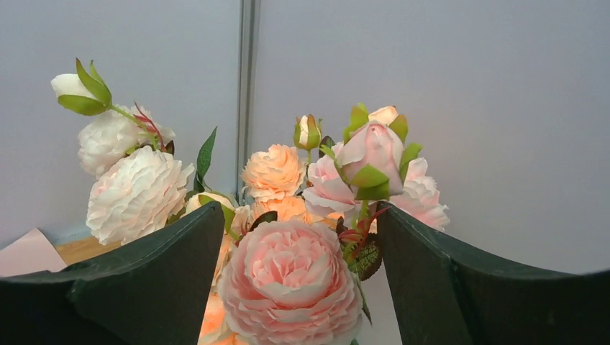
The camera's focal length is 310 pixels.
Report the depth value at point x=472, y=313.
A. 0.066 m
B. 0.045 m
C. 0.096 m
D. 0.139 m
A
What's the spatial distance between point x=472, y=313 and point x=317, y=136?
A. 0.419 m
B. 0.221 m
B
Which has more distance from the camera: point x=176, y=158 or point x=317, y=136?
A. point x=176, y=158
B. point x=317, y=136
A
